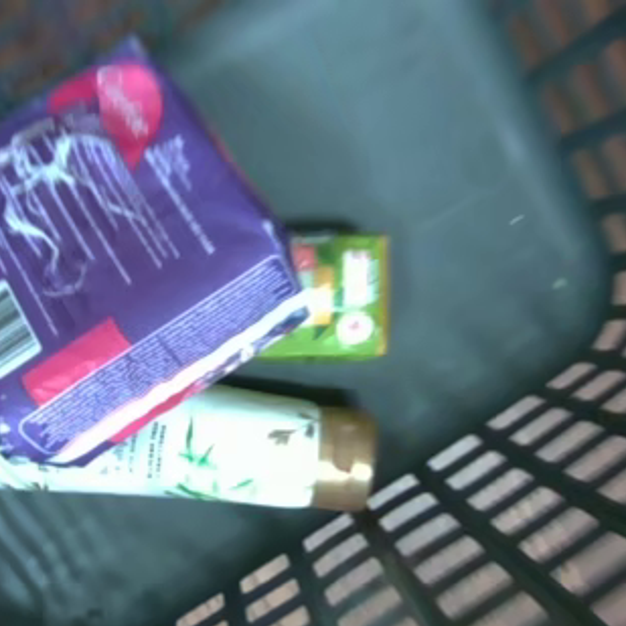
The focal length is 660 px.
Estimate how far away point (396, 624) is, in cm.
23.9
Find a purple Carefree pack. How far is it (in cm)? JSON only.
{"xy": [92, 236], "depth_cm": 22.9}
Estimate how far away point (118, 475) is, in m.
0.29
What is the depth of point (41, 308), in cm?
22.7
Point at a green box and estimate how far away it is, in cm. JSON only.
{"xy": [339, 260], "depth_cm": 28.7}
